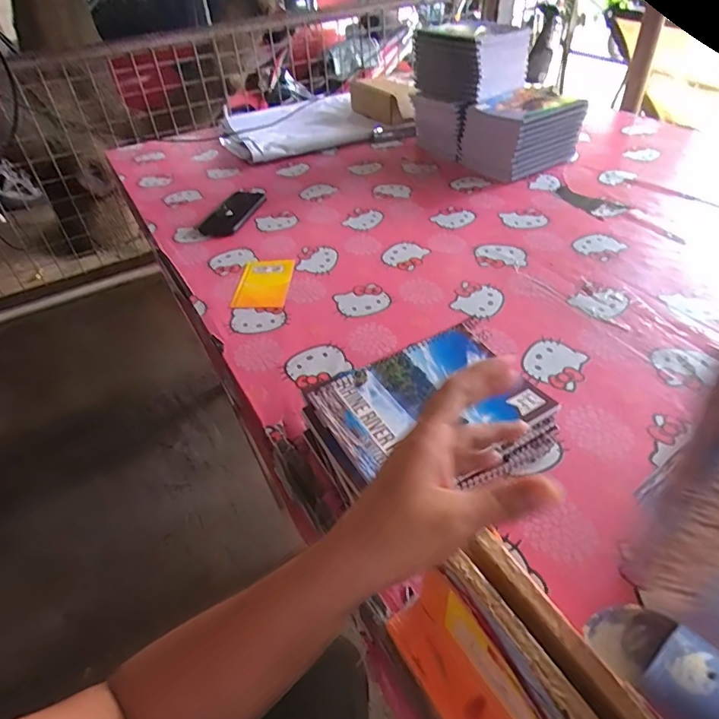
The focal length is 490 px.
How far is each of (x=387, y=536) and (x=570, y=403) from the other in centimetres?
38.4

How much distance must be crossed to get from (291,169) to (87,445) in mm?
1327

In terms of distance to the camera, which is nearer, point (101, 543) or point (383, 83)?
point (383, 83)

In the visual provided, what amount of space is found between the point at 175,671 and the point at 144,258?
1.44 metres

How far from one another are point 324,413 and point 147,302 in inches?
48.99

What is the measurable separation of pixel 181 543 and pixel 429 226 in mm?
1166

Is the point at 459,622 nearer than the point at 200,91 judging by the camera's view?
Yes

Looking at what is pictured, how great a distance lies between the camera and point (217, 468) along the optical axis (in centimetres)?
161.7

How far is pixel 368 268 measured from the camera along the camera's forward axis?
0.78m

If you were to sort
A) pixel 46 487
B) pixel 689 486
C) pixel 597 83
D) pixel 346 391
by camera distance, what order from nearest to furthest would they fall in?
pixel 689 486 < pixel 346 391 < pixel 46 487 < pixel 597 83

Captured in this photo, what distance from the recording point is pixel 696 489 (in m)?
0.27

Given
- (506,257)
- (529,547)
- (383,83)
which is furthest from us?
(383,83)

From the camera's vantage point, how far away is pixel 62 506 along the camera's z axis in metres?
1.54

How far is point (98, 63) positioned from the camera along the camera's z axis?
4.151ft

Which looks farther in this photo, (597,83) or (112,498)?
(597,83)

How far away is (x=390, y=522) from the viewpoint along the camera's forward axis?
23.9cm

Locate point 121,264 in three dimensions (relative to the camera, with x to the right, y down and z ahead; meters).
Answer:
(-0.753, -0.300, 1.538)

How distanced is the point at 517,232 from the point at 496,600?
0.69 meters

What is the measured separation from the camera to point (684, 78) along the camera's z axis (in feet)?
6.18

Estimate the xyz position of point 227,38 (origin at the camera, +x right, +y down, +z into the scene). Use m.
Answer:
(-0.367, -0.895, 1.351)

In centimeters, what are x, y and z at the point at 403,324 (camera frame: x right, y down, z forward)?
(6.2, -4.9, 67.3)

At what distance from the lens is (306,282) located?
2.506 feet

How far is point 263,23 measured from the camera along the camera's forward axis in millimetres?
1370
